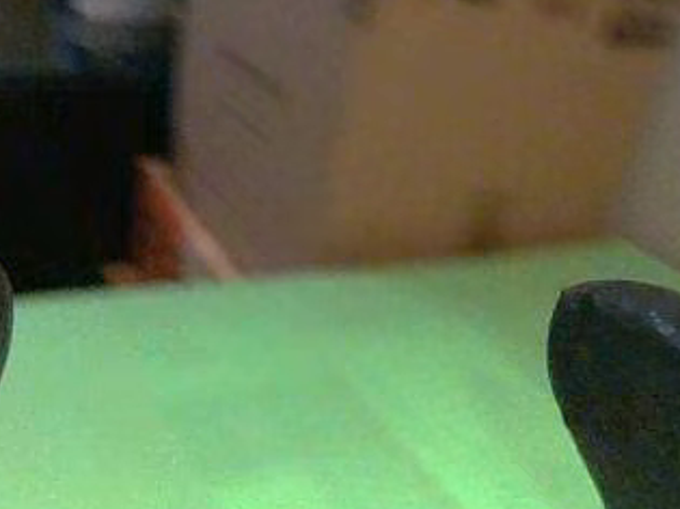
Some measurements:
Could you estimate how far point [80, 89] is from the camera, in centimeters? 92.6 cm or so.
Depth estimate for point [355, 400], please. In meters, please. Looks like 0.525 m.
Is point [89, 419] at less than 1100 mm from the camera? yes
